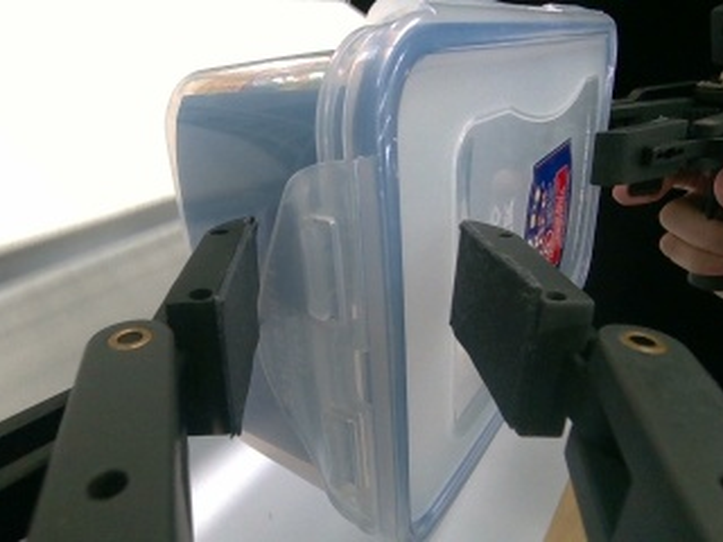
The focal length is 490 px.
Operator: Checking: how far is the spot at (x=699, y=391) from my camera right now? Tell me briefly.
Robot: Approximately 0.065 m.
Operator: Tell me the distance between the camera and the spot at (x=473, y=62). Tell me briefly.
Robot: About 0.132 m from the camera.
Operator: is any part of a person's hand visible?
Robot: yes, on the right side
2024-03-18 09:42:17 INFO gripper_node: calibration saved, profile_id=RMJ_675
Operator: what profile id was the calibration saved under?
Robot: RMJ_675
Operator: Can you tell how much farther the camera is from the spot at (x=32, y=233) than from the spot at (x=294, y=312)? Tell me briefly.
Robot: Estimated 0.230 m.
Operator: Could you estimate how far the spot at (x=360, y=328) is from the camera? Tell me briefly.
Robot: Maybe 0.113 m.
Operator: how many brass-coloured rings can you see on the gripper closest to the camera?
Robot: there are two brass-coloured rings.
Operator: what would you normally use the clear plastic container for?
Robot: it's normally used for storing food and keeping it fresh.
